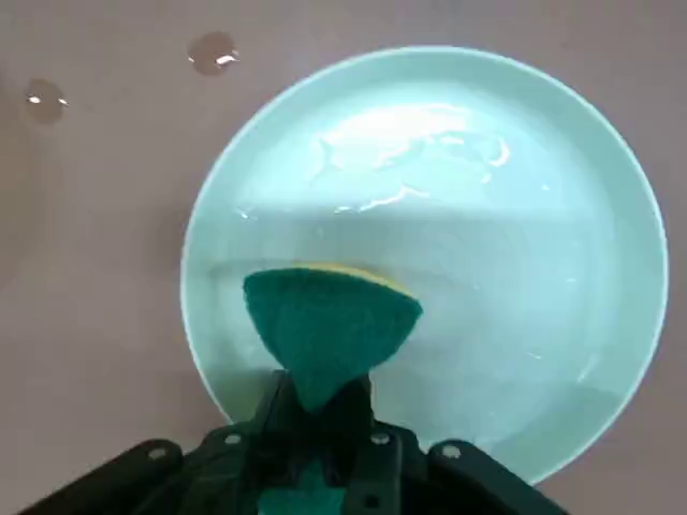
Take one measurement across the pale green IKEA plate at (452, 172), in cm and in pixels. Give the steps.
Physical size ≈ 17.7 cm
Opposite edges: (197, 201), (666, 300)
Apparent size = √((666 - 197)² + (300 - 201)²) = 479 px
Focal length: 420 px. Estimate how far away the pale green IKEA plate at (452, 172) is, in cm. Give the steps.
Depth = focal length · physical size / apparent size = 420 · 17.7 / 479 = 15.5 cm
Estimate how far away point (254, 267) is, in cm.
17.4
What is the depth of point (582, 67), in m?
0.156
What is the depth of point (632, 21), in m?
0.152
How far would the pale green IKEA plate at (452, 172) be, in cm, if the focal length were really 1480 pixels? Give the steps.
Depth = focal length · physical size / apparent size = 1480 · 17.7 / 479 = 54.7 cm
